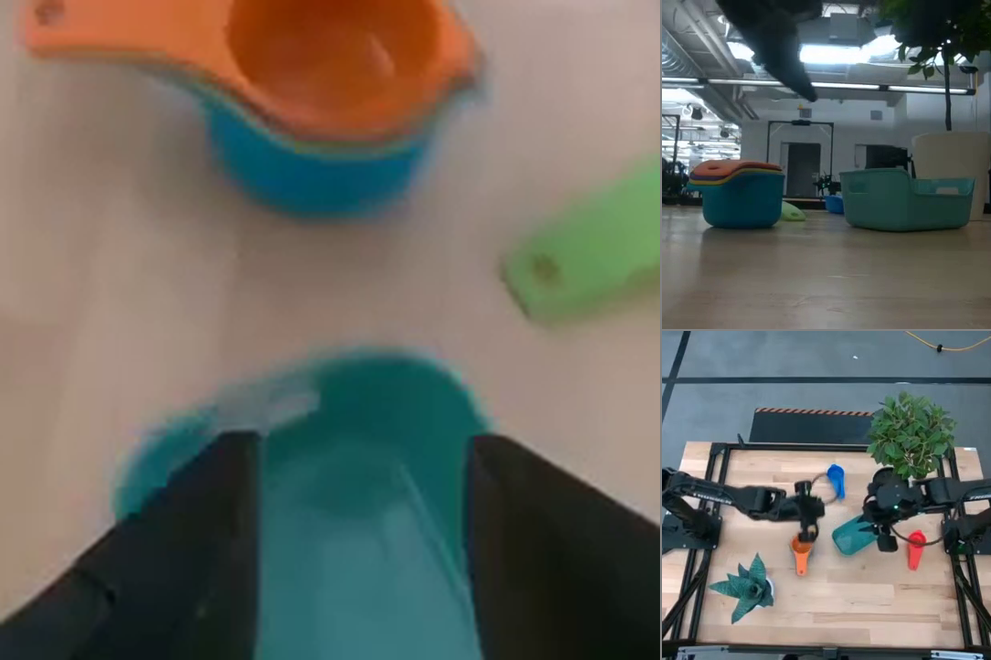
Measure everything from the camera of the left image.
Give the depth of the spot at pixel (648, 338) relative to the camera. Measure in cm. ~35.4 cm
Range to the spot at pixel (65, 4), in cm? ~32.0 cm
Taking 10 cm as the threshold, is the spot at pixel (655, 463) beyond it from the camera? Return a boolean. true
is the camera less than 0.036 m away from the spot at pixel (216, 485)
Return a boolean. false
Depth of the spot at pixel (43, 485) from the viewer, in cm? ~31.7 cm
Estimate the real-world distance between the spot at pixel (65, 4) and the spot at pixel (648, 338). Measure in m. ~0.220 m
